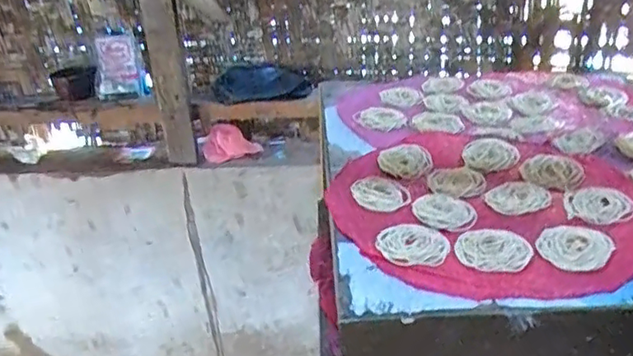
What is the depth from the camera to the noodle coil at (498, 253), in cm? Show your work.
Opposite edges: (453, 249), (533, 251)
True size parallel to the image plane: about 8.2 cm
Size in the image = sqrt((533 - 453)^2 + (251 - 249)^2) = 80 px
Focal length: about 600 px
Depth = focal length * true size / size in the image = 600 * 8.2 / 80 = 61.5 cm
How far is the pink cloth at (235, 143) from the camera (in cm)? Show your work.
Opposite edges: (206, 159), (261, 145)
True size parallel to the image plane: about 12.2 cm
Size in the image = sqrt((261 - 206)^2 + (159 - 145)^2) = 57 px
Depth = focal length * true size / size in the image = 600 * 12.2 / 57 = 128.4 cm
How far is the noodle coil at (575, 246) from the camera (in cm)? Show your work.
Opposite edges: (535, 243), (615, 249)
True size parallel to the image plane: about 8.2 cm
Size in the image = sqrt((615 - 535)^2 + (249 - 243)^2) = 80 px
Depth = focal length * true size / size in the image = 600 * 8.2 / 80 = 61.5 cm
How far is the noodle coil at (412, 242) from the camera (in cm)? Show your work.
Opposite edges: (374, 244), (450, 245)
True size parallel to the image plane: about 8.0 cm
Size in the image = sqrt((450 - 374)^2 + (245 - 244)^2) = 76 px
Depth = focal length * true size / size in the image = 600 * 8.0 / 76 = 63.2 cm
